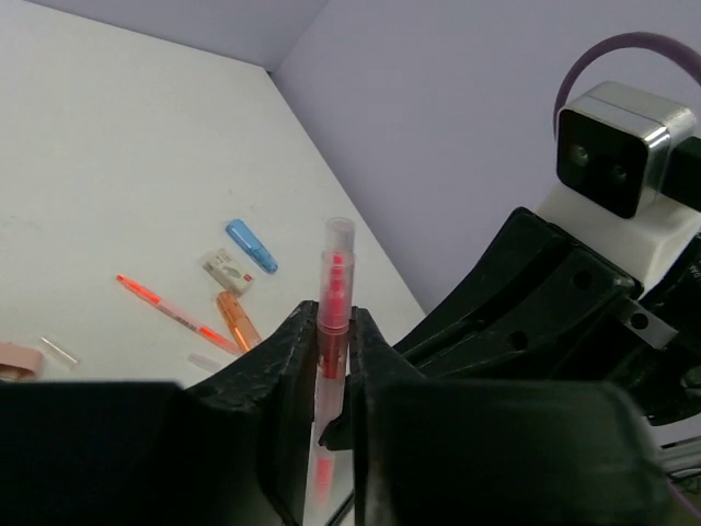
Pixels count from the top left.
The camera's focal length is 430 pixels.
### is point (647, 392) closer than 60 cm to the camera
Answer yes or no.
yes

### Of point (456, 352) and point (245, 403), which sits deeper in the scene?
Point (456, 352) is deeper.

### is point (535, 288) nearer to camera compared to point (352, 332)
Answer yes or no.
no

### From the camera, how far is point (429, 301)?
Its depth is about 83.5 cm.

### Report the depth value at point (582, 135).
That's 16.7 cm.

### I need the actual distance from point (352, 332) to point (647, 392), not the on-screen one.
Best guess: 23.1 cm.

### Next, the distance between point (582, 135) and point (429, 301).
About 68.2 cm apart.

